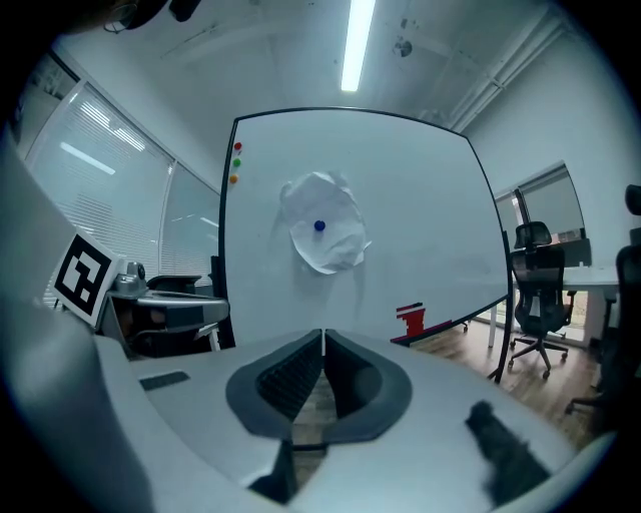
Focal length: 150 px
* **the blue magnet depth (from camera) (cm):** 41.1
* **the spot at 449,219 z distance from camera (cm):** 44.6
